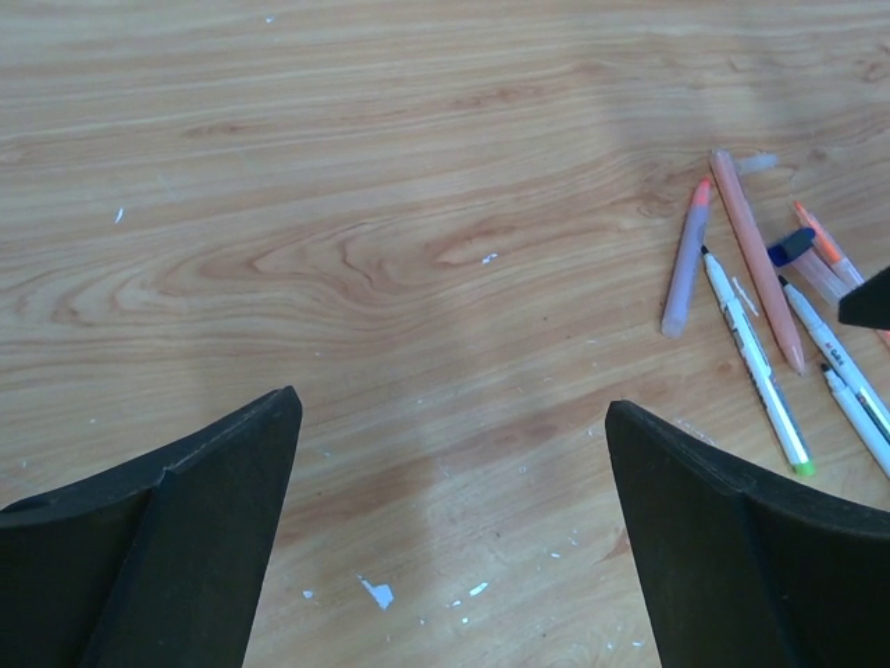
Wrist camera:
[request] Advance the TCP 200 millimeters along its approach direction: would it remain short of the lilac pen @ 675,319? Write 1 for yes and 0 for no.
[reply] 0
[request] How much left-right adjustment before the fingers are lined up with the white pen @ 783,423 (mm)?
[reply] 175 millimeters right.
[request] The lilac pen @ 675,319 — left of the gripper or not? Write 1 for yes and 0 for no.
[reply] 0
